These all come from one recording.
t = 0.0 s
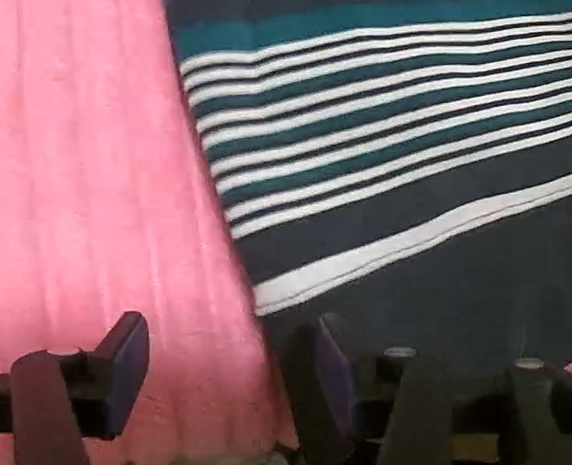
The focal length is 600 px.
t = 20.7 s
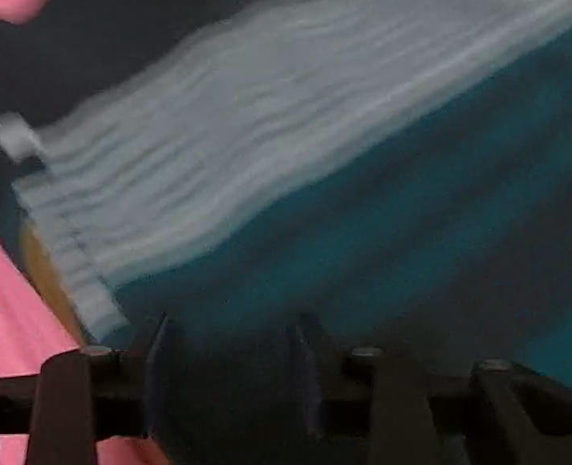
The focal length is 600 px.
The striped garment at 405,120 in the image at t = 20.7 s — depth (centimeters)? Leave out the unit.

21.9

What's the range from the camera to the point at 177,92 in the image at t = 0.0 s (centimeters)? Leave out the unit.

20.3

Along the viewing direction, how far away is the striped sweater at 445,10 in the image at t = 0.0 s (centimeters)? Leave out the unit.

23.6

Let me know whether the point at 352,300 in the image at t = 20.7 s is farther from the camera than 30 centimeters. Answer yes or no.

No.

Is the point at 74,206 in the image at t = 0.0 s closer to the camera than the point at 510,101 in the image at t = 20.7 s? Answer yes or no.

Yes.

